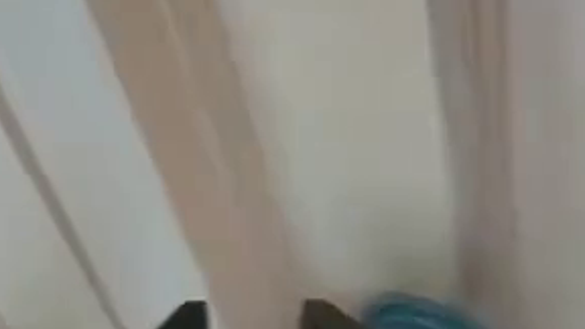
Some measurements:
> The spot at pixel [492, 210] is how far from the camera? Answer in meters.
Depth: 0.236 m.
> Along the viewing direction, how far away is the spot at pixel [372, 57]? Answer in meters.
0.201 m, roughly.
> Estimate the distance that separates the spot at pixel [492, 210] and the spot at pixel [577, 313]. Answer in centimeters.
About 6.6 cm apart.
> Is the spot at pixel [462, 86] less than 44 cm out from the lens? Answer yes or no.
yes
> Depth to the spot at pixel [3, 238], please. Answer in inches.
It's roughly 9.3 in from the lens.
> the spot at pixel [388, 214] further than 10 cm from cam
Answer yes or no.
yes
